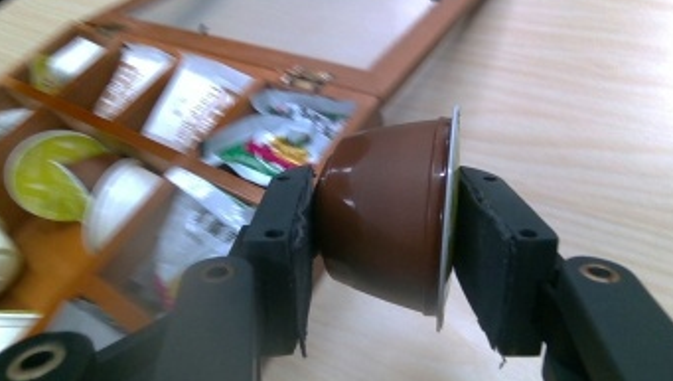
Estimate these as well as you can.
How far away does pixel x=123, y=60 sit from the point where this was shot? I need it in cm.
The depth is 28.3 cm.
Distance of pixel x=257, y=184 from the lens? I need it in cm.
I'd say 18.2 cm.
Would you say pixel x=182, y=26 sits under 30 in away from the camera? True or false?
true
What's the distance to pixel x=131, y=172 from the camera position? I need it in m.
0.212 m.
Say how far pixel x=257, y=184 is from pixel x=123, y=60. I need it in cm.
About 16.9 cm, straight-line.
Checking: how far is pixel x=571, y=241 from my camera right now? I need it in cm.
I'd estimate 18.9 cm.
